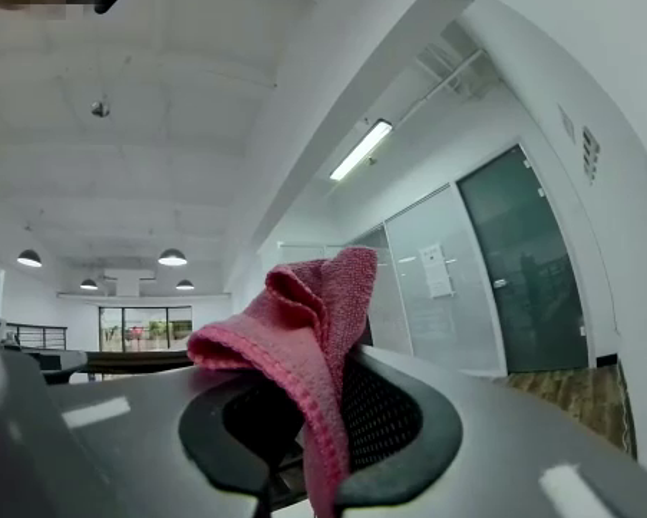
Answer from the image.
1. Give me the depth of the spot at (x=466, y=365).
around 6.9 feet
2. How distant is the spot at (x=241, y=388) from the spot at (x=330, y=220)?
around 13.4 feet
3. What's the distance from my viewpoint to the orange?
I can't tell, because I don't see any orange.
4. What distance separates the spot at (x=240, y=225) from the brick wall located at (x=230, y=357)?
This image doesn't seem to have a brick wall in it.
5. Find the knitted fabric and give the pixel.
(x=301, y=327)
